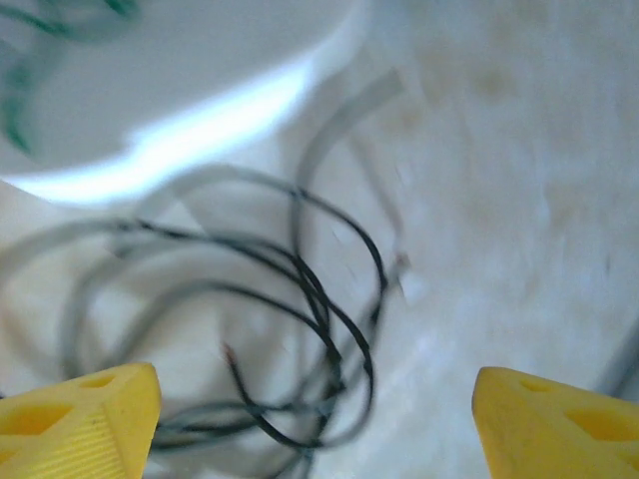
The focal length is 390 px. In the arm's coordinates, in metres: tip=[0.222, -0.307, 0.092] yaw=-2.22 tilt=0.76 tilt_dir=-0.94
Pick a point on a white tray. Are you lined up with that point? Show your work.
White tray: pixel (200, 60)
Going straight down, the gripper lands at: (269, 370)
Error right in the picture ≈ -0.037 m
Error up in the picture ≈ 0.139 m
Picture right, in the arm's axes = (cos(yaw), sin(yaw)) = (cos(-2.22), sin(-2.22)) = (-0.605, -0.797)
Picture up, in the arm's axes = (-sin(yaw), cos(yaw)) = (0.797, -0.605)
Move = error right × picture right + error up × picture up = -0.037 × (-0.605, -0.797) + 0.139 × (0.797, -0.605) = (0.133, -0.055) m
New position = tip + move = (0.222, -0.307) + (0.133, -0.055) = (0.355, -0.362) m
Length of the move = √(0.133² + (-0.055)²) = 0.144 m
Lined up (within 0.02 m)? 0.144 ≥ 0.02, so no
